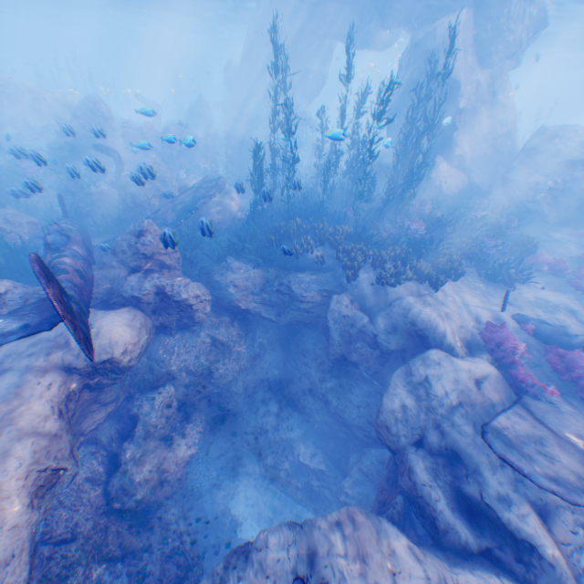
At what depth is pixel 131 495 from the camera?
737 cm

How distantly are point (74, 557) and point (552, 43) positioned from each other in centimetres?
5458

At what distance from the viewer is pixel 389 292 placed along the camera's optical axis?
418 inches

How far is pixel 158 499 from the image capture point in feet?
28.2

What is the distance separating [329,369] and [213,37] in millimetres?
64068

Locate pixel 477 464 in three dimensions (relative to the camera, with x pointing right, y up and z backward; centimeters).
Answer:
(404, -374, -636)

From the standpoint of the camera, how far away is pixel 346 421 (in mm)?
10805

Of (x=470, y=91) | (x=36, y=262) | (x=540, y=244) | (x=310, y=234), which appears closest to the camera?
(x=36, y=262)

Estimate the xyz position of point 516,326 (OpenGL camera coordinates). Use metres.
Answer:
(7.64, -1.17, -9.96)

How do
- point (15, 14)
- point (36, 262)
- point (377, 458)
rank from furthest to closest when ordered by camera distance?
point (15, 14) → point (377, 458) → point (36, 262)

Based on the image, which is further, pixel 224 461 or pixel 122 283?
pixel 224 461

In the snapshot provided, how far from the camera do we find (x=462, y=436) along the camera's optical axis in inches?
266

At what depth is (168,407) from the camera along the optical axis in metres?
8.82

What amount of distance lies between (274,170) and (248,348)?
886 centimetres

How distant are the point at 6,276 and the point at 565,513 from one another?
51.7ft

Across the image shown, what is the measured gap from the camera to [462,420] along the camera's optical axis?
7090mm

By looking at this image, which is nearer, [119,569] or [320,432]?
[119,569]

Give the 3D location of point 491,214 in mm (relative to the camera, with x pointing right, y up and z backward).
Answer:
(11021, 4262, -16141)

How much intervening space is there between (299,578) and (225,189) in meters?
15.1

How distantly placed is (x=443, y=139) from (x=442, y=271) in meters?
10.9

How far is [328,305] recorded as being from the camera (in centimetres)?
1061

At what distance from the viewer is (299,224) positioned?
1291cm
